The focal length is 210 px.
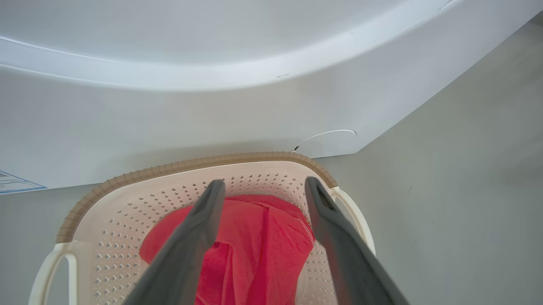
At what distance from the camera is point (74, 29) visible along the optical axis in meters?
0.124

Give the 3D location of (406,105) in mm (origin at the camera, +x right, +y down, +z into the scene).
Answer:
(197, -62, 295)

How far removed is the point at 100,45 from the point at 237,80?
0.099m

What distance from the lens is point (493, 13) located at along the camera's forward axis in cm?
16.2

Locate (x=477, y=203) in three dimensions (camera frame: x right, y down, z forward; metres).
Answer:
(0.470, 0.125, 0.450)

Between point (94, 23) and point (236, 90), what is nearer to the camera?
point (94, 23)

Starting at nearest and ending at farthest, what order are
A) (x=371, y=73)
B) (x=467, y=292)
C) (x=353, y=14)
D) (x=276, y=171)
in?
(x=353, y=14) < (x=371, y=73) < (x=276, y=171) < (x=467, y=292)

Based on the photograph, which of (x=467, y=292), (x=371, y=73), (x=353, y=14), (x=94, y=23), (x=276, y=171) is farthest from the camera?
(x=467, y=292)

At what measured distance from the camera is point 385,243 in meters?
0.371

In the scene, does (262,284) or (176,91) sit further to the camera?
(262,284)

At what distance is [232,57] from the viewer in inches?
6.74

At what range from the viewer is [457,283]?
1.197ft

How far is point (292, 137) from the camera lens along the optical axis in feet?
1.004

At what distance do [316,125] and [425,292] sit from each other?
356 millimetres

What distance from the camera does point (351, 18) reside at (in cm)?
16.1

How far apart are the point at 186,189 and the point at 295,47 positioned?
0.204 meters

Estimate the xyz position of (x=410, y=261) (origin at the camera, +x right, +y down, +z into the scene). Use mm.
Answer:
(253, 204, 366)

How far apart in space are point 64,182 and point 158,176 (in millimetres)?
171

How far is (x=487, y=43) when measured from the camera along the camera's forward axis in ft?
0.651

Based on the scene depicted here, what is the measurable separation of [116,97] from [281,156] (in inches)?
6.88

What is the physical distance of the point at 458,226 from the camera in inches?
16.41

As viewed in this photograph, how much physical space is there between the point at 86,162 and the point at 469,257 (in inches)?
26.17

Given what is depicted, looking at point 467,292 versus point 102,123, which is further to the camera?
point 467,292
